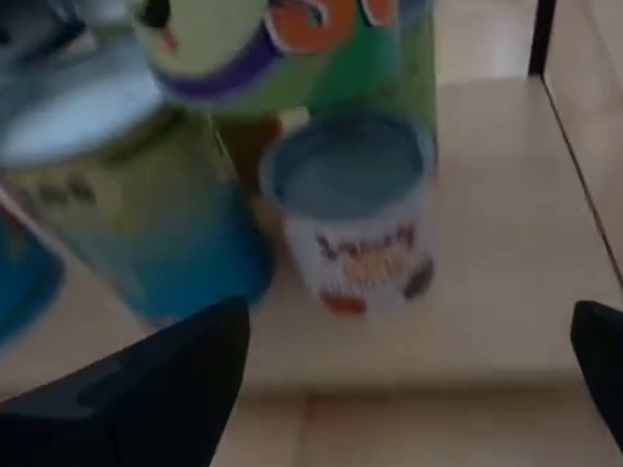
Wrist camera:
Seen from the wrist camera, should the robot steer its gripper right or left to retreat from the tilted larger can at [104, 196]?
Answer:
right
From the camera's view, a person staring at the tilted larger can at [104, 196] hears 'look at the small can at [348, 212]'. Which way do they turn, right or left?
Answer:
right
